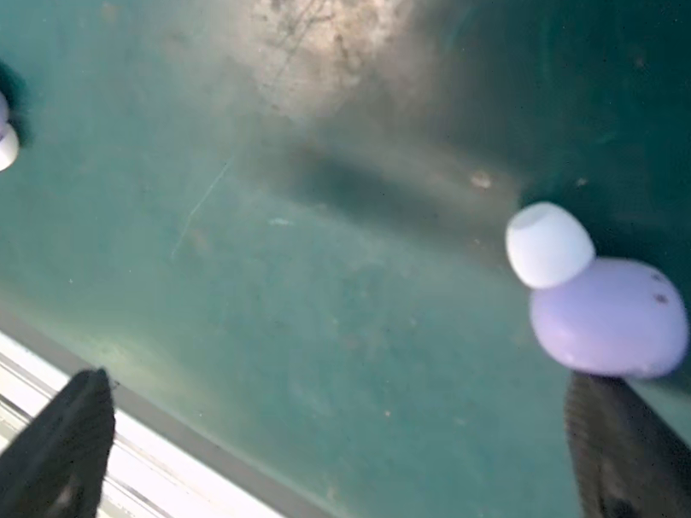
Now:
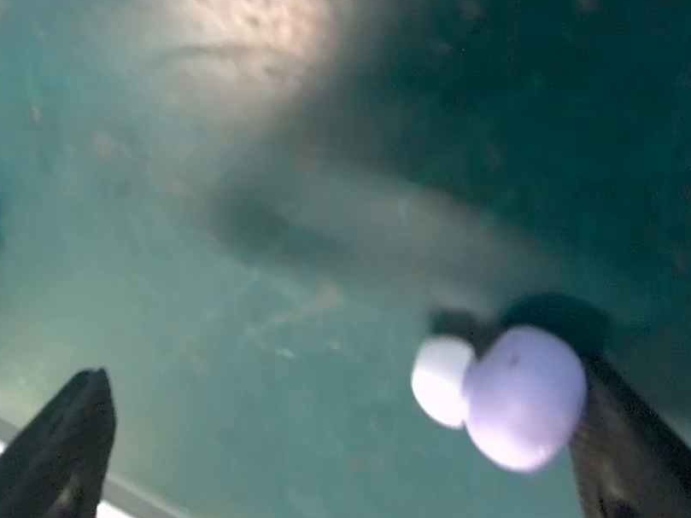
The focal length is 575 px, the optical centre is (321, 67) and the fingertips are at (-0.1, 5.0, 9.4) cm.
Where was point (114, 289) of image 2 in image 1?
[126, 170]
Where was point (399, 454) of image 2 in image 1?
[390, 326]
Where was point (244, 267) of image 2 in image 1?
[237, 130]
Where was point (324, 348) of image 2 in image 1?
[313, 211]
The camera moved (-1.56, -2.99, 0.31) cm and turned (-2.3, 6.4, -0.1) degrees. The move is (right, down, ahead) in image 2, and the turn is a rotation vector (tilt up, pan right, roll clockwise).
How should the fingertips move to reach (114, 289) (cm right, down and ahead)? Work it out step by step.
Match in image 1: (126, 170)
Lens distortion: small
Without the rotation = (126, 170) rotated by (2.3, -6.4, 0.1) degrees = (53, 150)
Parallax in y = 150 - 289 = -139 px
Pixels from centre = 150 - 67 = 83 px
Depth = (focal length * move down - pixels from centre * move ahead) / parallax = (575 * (-2.99) - 83 * 0.31) / (-139) = (-1719.25 - 25.73) / (-139) = -1744.98 / (-139) = 12.6 cm
Right of the camera ≈ -4.5 cm
Down from the camera ≈ 4.6 cm
Offset = (right, down, depth) - fingertips = (-4.5, 4.6, 12.6) - (-0.1, 5.0, 9.4) = (-4.4, -0.4, 3.2) cm
If I closed now, would that point be between the fingertips? no
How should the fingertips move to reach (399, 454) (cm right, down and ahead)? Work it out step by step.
Match in image 1: (390, 326)
Lens distortion: small
Without the rotation = (390, 326) rotated by (2.3, -6.4, 0.1) degrees = (324, 297)
Parallax in y = 297 - 454 = -157 px
Pixels from centre = 297 - 67 = 230 px
Depth = (focal length * move down - pixels from centre * move ahead) / parallax = (575 * (-2.99) - 230 * 0.31) / (-157) = (-1719.25 - 71.3) / (-157) = -1790.55 / (-157) = 11.4 cm
Right of the camera ≈ 1.5 cm
Down from the camera ≈ 7.2 cm
Offset = (right, down, depth) - fingertips = (1.5, 7.2, 11.4) - (-0.1, 5.0, 9.4) = (1.6, 2.2, 2.0) cm
If I closed now, would that point be between the fingertips? no
